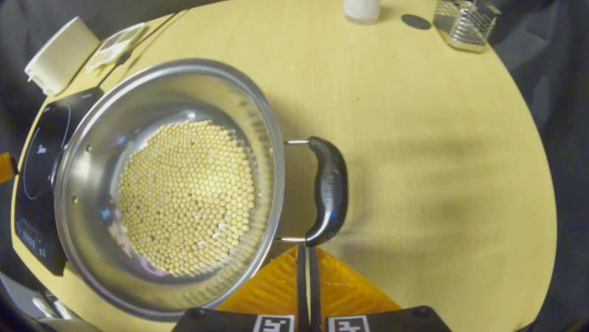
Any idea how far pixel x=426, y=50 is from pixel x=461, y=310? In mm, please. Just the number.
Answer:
380
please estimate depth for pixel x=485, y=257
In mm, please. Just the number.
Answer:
165
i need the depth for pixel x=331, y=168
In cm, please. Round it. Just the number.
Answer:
14
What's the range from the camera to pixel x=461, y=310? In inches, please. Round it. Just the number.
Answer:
6
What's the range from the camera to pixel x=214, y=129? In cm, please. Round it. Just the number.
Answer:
25
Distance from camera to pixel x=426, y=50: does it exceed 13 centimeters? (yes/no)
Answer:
Yes
